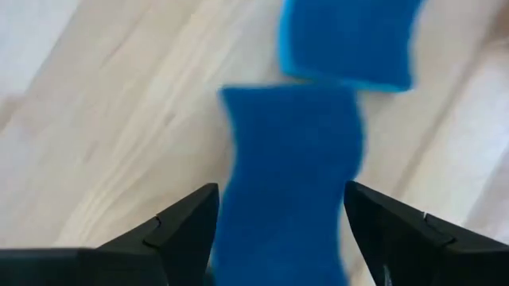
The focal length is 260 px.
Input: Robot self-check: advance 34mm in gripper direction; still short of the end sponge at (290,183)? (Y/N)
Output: N
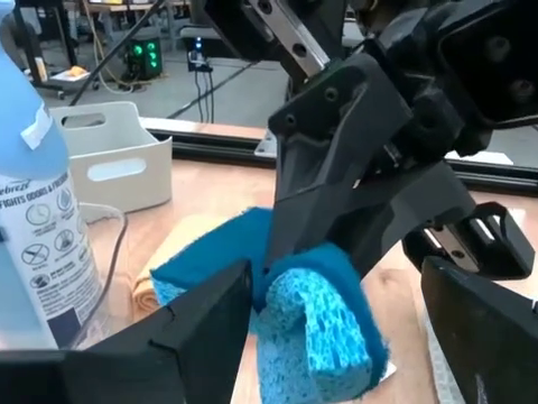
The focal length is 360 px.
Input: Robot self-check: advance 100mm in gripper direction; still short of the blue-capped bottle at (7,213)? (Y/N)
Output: N
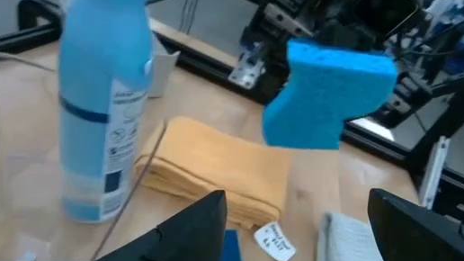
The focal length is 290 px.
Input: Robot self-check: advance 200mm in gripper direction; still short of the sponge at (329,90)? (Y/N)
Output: N
